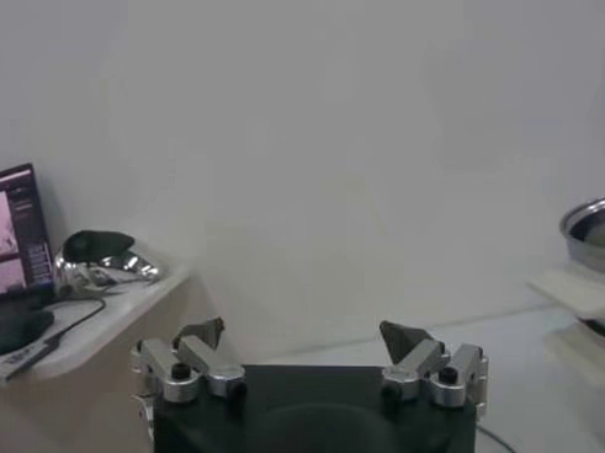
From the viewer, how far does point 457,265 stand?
0.685 metres

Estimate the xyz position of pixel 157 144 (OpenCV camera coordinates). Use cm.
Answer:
(-25.8, -14.5, 70.9)

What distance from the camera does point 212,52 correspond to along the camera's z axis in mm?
669

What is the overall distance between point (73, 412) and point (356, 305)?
653 mm

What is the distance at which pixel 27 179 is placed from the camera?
739mm

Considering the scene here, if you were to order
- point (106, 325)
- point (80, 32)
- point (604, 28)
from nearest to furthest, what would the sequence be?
point (106, 325)
point (604, 28)
point (80, 32)

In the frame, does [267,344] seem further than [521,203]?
Yes

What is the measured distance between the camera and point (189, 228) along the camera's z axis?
0.731 meters

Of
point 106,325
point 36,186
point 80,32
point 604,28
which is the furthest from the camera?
point 36,186

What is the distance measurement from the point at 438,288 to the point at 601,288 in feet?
1.328

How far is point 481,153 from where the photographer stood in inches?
25.67

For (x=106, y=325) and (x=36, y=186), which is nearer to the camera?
(x=106, y=325)

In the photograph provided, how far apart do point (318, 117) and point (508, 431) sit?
0.501 meters

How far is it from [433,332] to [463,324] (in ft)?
0.174

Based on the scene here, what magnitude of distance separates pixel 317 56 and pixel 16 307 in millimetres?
691

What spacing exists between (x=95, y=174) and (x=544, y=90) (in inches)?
30.19

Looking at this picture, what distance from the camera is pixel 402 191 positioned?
0.675 metres

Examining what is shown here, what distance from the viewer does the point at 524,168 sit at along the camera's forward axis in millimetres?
649

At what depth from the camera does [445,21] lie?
24.59 inches

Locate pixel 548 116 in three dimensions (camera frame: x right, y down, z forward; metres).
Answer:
(0.378, -0.169, 0.633)

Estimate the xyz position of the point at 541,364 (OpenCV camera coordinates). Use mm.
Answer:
(313, 182, 538)

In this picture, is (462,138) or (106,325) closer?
(106,325)

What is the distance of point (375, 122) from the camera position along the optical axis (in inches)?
26.01
